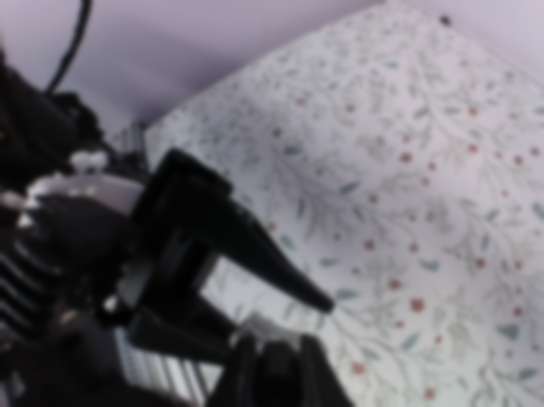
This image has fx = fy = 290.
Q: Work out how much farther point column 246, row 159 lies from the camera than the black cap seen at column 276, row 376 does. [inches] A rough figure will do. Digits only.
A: 15
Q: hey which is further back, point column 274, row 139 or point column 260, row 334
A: point column 274, row 139
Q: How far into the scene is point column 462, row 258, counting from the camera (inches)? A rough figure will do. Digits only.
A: 11
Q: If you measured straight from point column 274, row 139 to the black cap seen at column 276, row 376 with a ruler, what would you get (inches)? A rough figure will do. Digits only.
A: 16
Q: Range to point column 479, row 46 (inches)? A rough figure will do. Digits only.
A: 16
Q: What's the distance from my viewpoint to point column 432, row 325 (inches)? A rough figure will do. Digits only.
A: 10
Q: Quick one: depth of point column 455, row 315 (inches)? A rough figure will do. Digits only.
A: 10
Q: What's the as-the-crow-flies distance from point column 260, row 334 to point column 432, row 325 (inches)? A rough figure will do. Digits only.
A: 10
